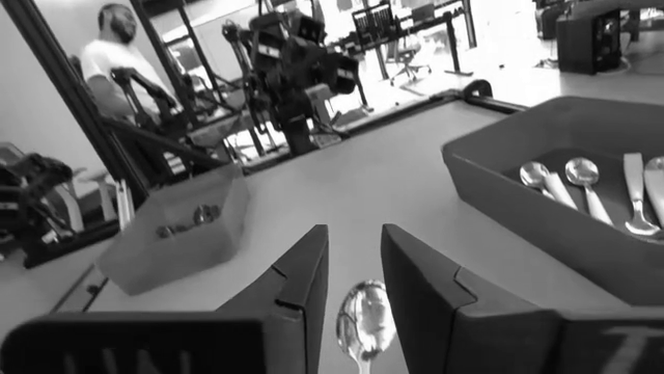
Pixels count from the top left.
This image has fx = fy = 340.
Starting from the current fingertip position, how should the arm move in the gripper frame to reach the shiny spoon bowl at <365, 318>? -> 1.1 cm right, 9.4 cm down, 7.1 cm forward
